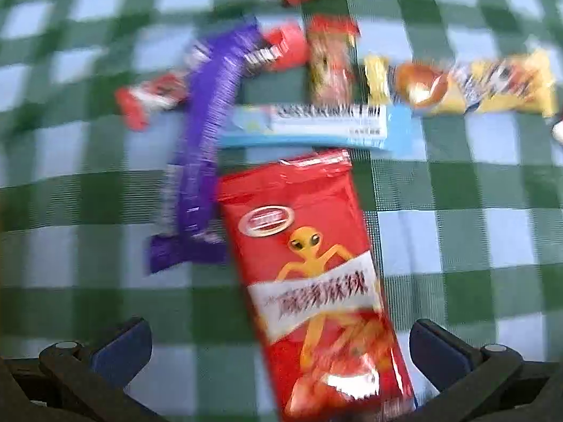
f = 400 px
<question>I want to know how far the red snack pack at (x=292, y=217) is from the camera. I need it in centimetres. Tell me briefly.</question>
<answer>Seen from the camera, the red snack pack at (x=292, y=217) lies at a depth of 16.7cm.</answer>
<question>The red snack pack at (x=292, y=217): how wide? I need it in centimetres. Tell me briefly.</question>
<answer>The red snack pack at (x=292, y=217) is roughly 5.4cm across.</answer>
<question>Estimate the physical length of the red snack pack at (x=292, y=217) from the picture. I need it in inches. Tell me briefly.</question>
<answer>Measured end to end, the red snack pack at (x=292, y=217) is approximately 4.3in.</answer>
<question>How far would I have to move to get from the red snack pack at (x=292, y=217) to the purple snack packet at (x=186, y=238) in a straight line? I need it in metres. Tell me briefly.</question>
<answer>Straight-line distance, the red snack pack at (x=292, y=217) to the purple snack packet at (x=186, y=238): 0.047m.</answer>
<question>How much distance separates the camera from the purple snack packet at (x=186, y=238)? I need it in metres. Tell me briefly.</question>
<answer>The camera is separated from the purple snack packet at (x=186, y=238) by 0.169m.</answer>
